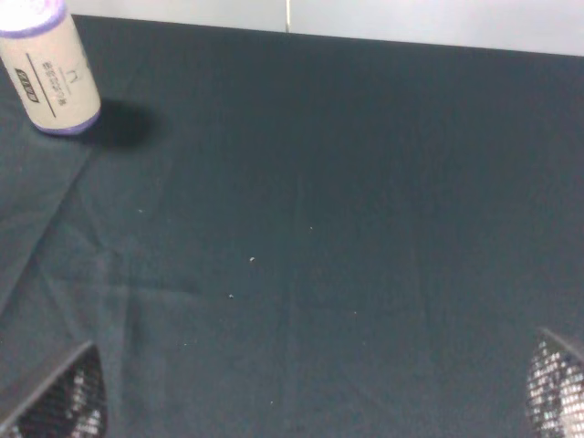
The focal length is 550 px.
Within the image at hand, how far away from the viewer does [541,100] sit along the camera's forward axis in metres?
0.569

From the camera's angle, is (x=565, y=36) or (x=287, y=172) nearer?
(x=287, y=172)

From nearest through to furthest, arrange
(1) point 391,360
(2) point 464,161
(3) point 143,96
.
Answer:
(1) point 391,360, (2) point 464,161, (3) point 143,96

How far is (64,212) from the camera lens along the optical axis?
0.460 meters

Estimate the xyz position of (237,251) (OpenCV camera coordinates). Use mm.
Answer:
(-42, 23, 438)

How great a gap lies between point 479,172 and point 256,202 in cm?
20.4

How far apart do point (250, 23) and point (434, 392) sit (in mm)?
469

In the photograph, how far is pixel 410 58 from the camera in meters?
0.618

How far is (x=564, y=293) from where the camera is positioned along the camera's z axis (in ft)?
1.377

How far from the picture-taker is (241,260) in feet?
1.421

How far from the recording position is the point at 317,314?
404 millimetres

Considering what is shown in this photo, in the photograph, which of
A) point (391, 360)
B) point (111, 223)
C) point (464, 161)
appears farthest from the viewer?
point (464, 161)

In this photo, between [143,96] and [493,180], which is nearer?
[493,180]

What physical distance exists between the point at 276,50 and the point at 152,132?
0.610 ft

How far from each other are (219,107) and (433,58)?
0.249 meters

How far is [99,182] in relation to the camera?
484 millimetres

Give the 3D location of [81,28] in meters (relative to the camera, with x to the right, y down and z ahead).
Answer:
(-0.240, -0.224, 0.642)

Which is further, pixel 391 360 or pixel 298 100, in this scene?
pixel 298 100

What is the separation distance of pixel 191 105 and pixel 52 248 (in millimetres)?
204

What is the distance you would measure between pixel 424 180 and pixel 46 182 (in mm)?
333

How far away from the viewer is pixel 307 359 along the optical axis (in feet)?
1.248

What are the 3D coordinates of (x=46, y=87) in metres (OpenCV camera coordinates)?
(-0.208, -0.116, 0.476)

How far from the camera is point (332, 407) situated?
36.0cm
